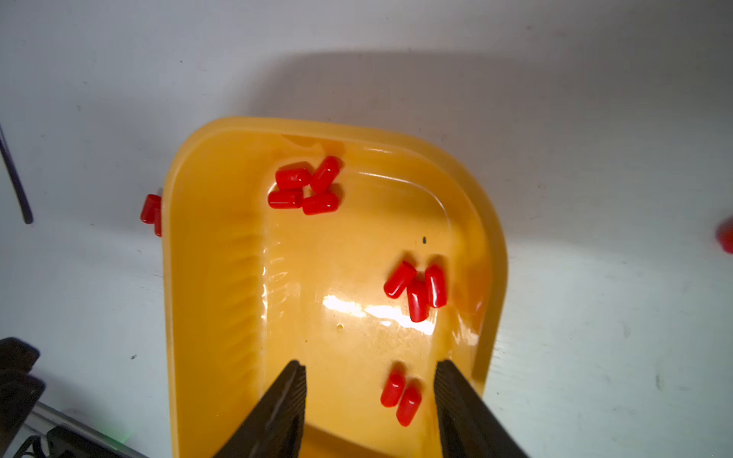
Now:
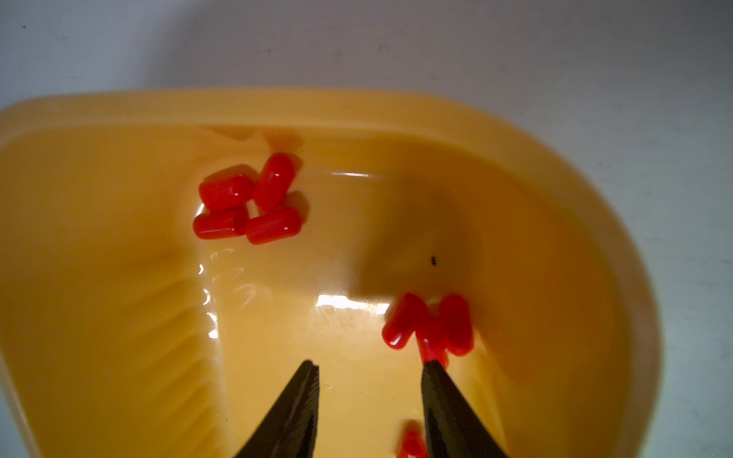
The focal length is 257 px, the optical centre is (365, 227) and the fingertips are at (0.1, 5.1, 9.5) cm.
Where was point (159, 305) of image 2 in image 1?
[237, 249]
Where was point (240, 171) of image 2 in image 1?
[304, 166]
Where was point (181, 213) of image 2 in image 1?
[261, 189]
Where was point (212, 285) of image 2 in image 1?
[273, 240]
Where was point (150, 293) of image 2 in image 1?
[233, 239]
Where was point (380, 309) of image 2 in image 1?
[384, 269]
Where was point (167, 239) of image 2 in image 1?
[249, 205]
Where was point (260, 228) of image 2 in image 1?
[311, 204]
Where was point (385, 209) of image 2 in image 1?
[392, 201]
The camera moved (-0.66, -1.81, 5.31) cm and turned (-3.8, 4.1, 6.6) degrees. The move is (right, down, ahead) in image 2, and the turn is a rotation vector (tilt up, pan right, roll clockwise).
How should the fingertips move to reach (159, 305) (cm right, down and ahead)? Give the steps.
Match in image 1: (237, 249)
Lens distortion: small
Without the rotation = (237, 249) rotated by (3.8, -4.1, -6.6) degrees = (217, 249)
Shift in x = 217 − 159 = 58 px
Pixels from centre = 217 − 365 = -148 px
Depth = (focal length × move right − pixels from centre × move ahead) ÷ shift = (257 × (-0.66) − (-148) × 5.31) ÷ 58 = (-169.62 − (-785.88)) ÷ 58 = 616.26 ÷ 58 = 10.6 cm
Right of the camera ≈ -8.5 cm
Down from the camera ≈ 3.0 cm
Offset = (right, down, depth) − fingertips = (-8.5, 3.0, 10.6) − (0.1, 5.1, 9.5) = (-8.6, -2.1, 1.1) cm
Would closing now pinch that exact spot? no
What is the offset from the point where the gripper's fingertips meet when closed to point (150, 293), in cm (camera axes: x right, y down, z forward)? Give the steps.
Match in image 1: (233, 239)
Lens distortion: small
Without the rotation = (233, 239) rotated by (3.8, -4.1, -6.6) degrees = (211, 239)
Shift in x = 211 − 150 = 61 px
Pixels from centre = 211 − 365 = -154 px
Depth = (focal length × move right − pixels from centre × move ahead) ÷ shift = (257 × (-0.66) − (-154) × 5.31) ÷ 61 = (-169.62 − (-817.74)) ÷ 61 = 648.12 ÷ 61 = 10.6 cm
Right of the camera = (x − centre x) × depth ÷ focal length = (150 − 365) × 10.6 ÷ 257 = -8.9 cm
Down from the camera = (y − centre y) × depth ÷ focal length = (293 − 227) × 10.6 ÷ 257 = 2.7 cm
Offset = (right, down, depth) − fingertips = (-8.9, 2.7, 10.6) − (0.1, 5.1, 9.5) = (-9.0, -2.4, 1.1) cm
Would closing now pinch that exact spot? no
